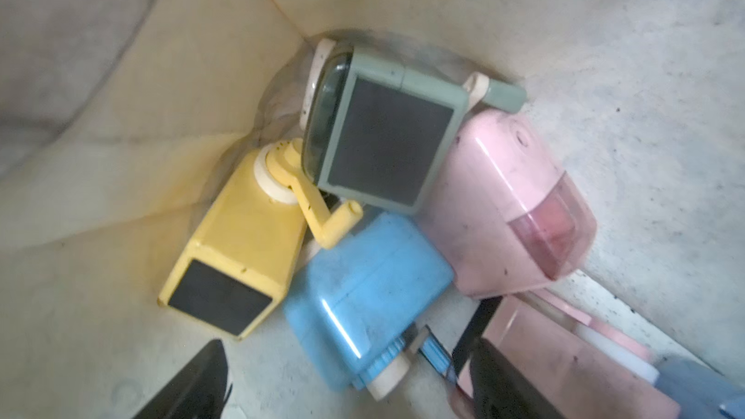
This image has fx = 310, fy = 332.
If the pink pencil sharpener at (x=506, y=219) is dragged toward the yellow sharpener at (x=227, y=284), which side of the pink pencil sharpener at (x=506, y=219) trails, left or right?
Answer:
right
A scanner reads this picture one horizontal line at a time, beginning with the top line. Which of the pink pencil sharpener at (x=506, y=219) or the yellow sharpener at (x=227, y=284) does it reach first?
Answer:
the pink pencil sharpener
Looking from the camera, should the label 'the yellow sharpener at (x=227, y=284) is on the left of the pink pencil sharpener at (x=506, y=219)' be rejected?
Answer:
no
